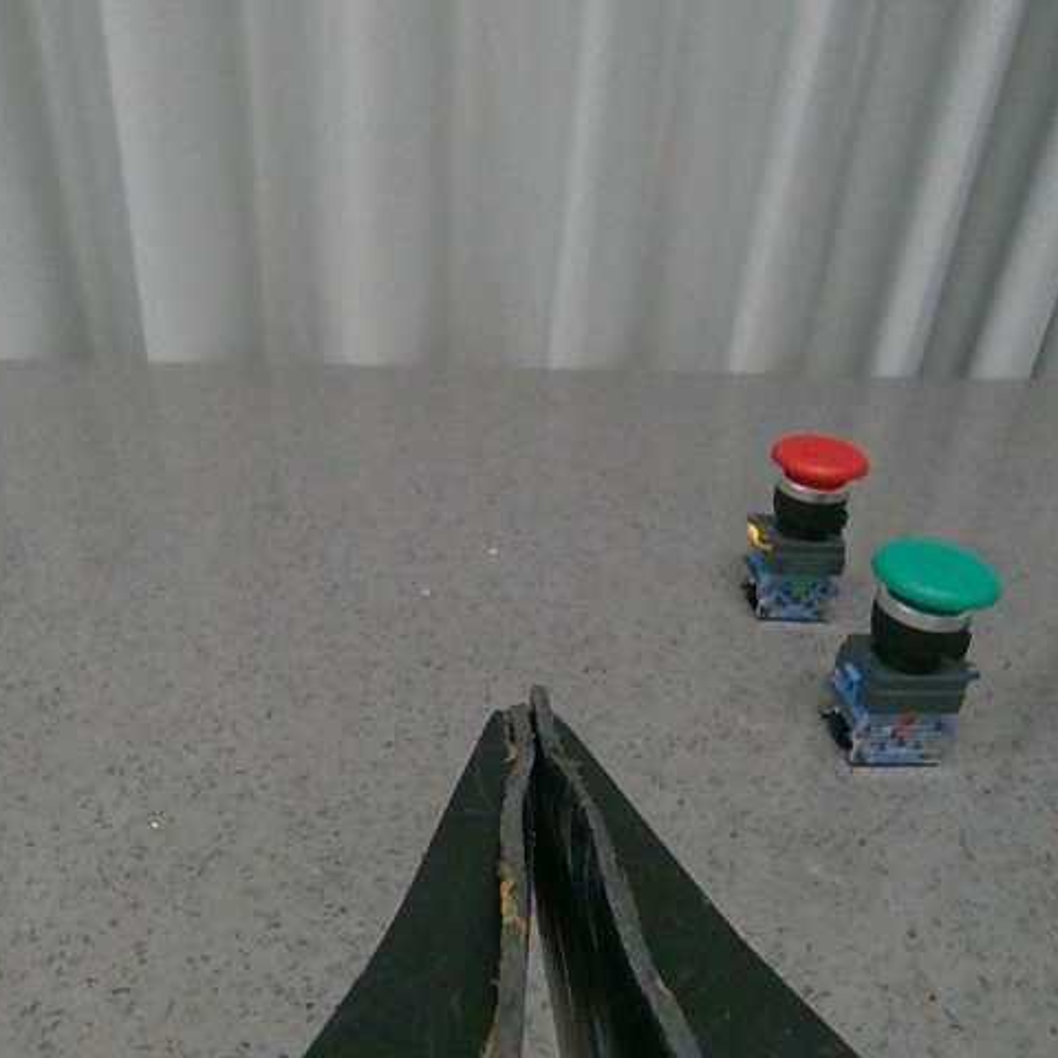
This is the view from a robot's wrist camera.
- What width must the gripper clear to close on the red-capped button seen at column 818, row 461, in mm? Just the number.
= 35
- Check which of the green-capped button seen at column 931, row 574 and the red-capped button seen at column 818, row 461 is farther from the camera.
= red-capped button
